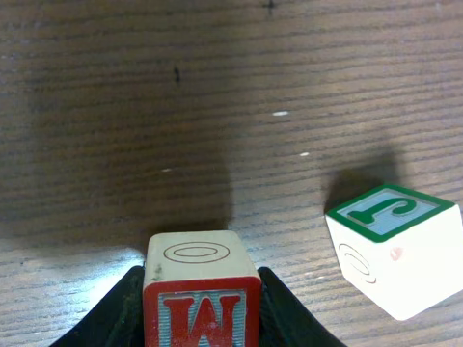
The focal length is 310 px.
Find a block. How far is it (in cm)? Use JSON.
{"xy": [395, 227], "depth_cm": 9.6}
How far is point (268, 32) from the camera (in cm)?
10.4
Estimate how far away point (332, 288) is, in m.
0.129
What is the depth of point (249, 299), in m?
0.079
